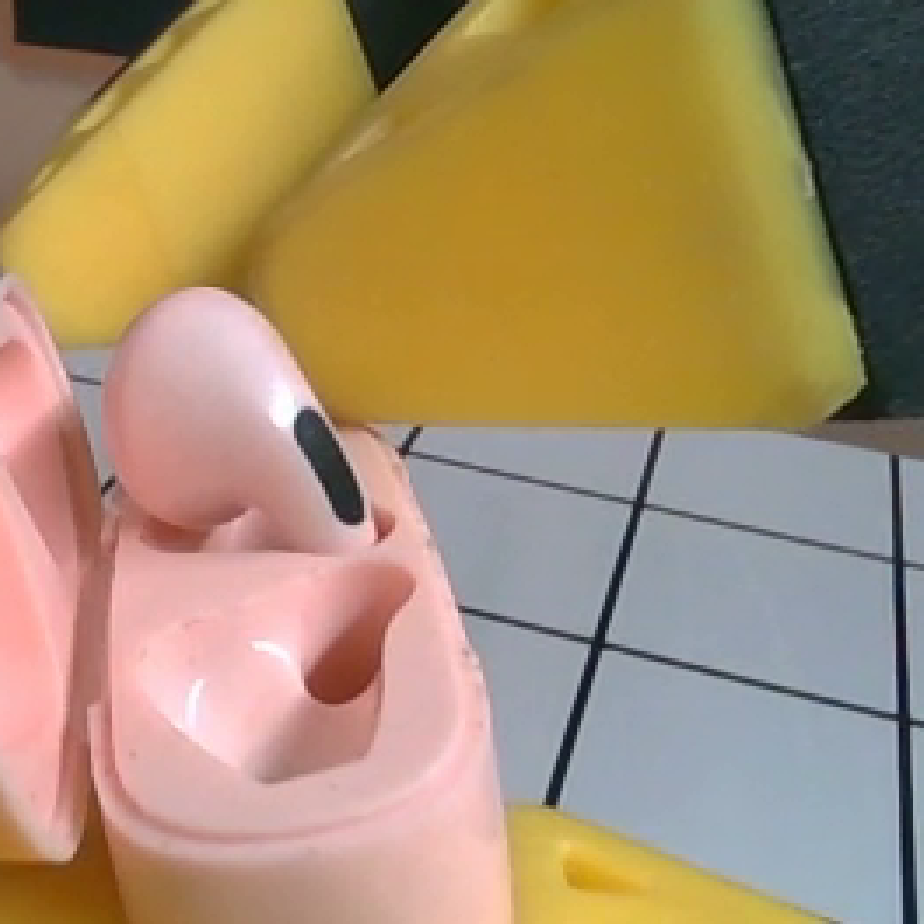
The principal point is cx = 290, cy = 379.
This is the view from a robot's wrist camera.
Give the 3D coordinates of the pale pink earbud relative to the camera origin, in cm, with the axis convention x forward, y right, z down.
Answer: (8.3, -0.5, 0.3)
